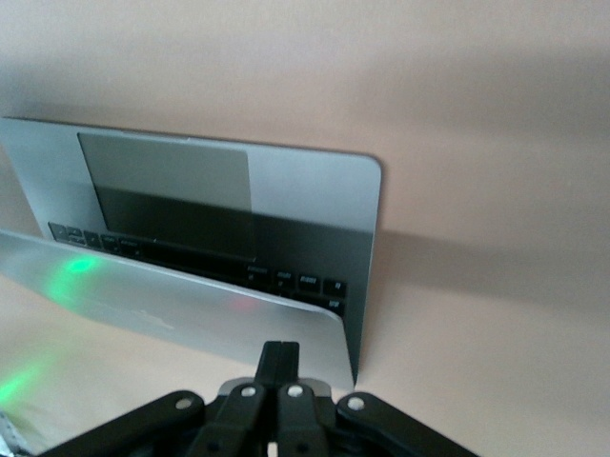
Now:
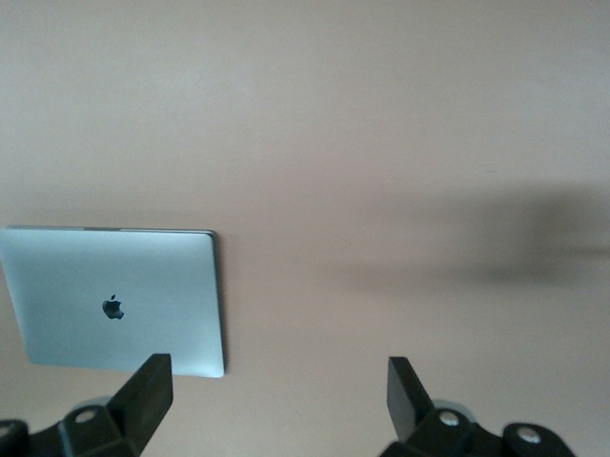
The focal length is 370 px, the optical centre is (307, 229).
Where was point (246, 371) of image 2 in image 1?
[389, 388]
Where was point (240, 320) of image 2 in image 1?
[397, 320]
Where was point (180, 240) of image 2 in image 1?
[304, 171]
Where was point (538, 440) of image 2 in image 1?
on the gripper
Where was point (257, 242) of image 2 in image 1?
[473, 190]
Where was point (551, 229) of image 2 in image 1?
out of view
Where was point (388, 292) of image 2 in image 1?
out of view
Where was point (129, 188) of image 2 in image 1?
[200, 49]
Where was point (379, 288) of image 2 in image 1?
out of view
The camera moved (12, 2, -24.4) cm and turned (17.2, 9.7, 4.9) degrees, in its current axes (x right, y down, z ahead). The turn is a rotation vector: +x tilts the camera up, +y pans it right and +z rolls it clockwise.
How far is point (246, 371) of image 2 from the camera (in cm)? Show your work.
Same point in image 1: (389, 388)
Lens distortion: small
With the camera's turn undone = (389, 388) rotated by (-17.2, -9.7, -4.9) degrees = (355, 530)
Parallax in y = 530 - 371 = 159 px
Pixels from centre = 530 - 229 = 301 px
Depth = (focal length · move down - pixels from centre · move ahead) / parallax = (370 · 2 - 301 · (-24.4)) / 159 = (740 - (-7344.4)) / 159 = 8084.4 / 159 = 50.8 cm
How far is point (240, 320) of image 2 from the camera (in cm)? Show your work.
Same point in image 1: (397, 320)
Lens distortion: small
With the camera's turn undone = (397, 320) rotated by (-17.2, -9.7, -4.9) degrees = (353, 440)
Parallax in y = 440 - 320 = 120 px
Pixels from centre = 440 - 229 = 211 px
Depth = (focal length · move down - pixels from centre · move ahead) / parallax = (370 · 2 - 211 · (-24.4)) / 120 = (740 - (-5148.4)) / 120 = 5888.4 / 120 = 49.1 cm
